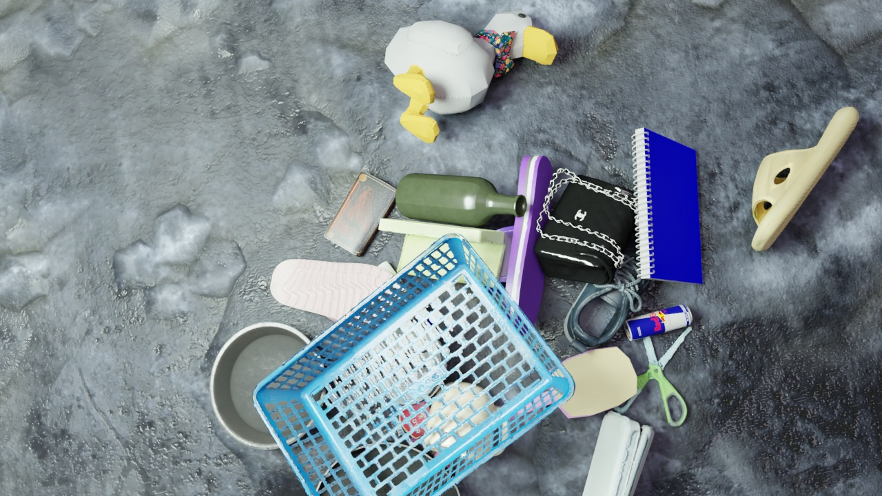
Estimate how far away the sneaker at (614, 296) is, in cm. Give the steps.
Edges: (636, 260), (564, 333)
Physical size across the line of sight ≈ 15.1 cm
Size in pixels = sqrt((636 - 564)^2 + (333 - 260)^2) = 103 px
Focal length ≈ 630 px
Distance = focal length * physical size / size in pixels = 630 * 15.1 / 103 = 92.4 cm
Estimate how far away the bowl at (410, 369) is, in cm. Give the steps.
Edges: (405, 329), (405, 405)
Physical size across the line of sight ≈ 11.4 cm
Size in pixels = 405 - 329 = 76 px
Distance = focal length * physical size / size in pixels = 630 * 11.4 / 76 = 94.5 cm
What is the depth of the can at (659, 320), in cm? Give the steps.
Edges: (626, 331), (691, 313)
Physical size across the line of sight ≈ 10.1 cm
Size in pixels = sqrt((691 - 626)^2 + (331 - 313)^2) = 67 px
Distance = focal length * physical size / size in pixels = 630 * 10.1 / 67 = 95.0 cm
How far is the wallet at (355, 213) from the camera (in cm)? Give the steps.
Edges: (381, 179), (341, 248)
Physical size across the line of sight ≈ 12.6 cm
Size in pixels = sqrt((381 - 341)^2 + (248 - 179)^2) = 80 px
Distance = focal length * physical size / size in pixels = 630 * 12.6 / 80 = 99.2 cm
